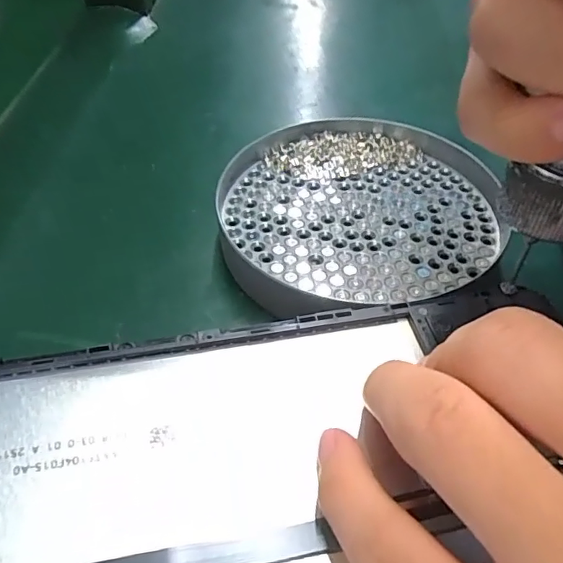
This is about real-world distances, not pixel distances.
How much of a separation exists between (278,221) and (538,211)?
4.03 inches

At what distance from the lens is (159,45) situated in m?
0.351

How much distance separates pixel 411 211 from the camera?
0.709ft

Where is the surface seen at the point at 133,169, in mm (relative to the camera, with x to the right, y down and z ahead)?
(-72, -54, 253)

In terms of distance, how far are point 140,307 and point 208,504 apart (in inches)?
3.61

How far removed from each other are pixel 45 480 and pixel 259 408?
0.055 m

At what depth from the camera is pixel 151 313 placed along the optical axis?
194mm

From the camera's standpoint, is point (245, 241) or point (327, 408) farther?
point (245, 241)

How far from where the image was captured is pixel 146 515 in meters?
0.119

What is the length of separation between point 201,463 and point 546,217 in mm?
107

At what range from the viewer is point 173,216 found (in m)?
0.231

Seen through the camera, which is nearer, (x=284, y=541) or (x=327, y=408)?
(x=284, y=541)

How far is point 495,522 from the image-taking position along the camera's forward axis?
0.087 metres

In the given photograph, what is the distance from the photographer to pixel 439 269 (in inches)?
7.63

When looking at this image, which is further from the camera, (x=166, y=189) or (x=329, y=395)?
(x=166, y=189)

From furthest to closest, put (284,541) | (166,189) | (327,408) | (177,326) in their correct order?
(166,189)
(177,326)
(327,408)
(284,541)

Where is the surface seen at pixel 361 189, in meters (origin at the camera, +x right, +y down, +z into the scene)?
(0.035, -0.040, 0.226)

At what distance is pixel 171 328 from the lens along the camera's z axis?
0.189 metres

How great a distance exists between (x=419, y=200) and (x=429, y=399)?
13.9 centimetres

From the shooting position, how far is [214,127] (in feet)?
0.916

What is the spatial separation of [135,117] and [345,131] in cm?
11.8

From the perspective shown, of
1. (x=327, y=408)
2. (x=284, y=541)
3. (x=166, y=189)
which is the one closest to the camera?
(x=284, y=541)

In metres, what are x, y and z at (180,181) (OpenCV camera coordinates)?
(-0.048, -0.047, 0.247)
